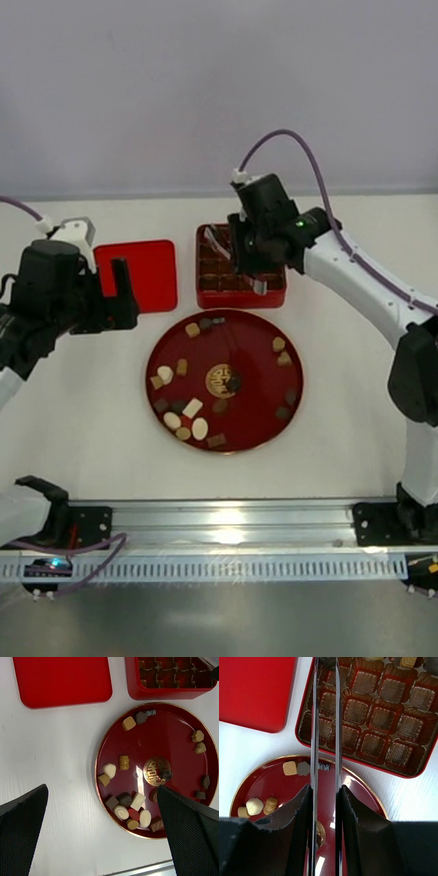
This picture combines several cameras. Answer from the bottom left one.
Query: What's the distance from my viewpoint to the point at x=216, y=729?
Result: 18.0 inches
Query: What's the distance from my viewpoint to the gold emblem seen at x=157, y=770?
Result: 16.4 inches
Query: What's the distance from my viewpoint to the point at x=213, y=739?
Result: 17.9 inches
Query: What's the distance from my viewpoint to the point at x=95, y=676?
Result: 14.9 inches
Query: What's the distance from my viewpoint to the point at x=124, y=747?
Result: 15.6 inches
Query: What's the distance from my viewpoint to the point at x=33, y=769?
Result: 14.0 inches
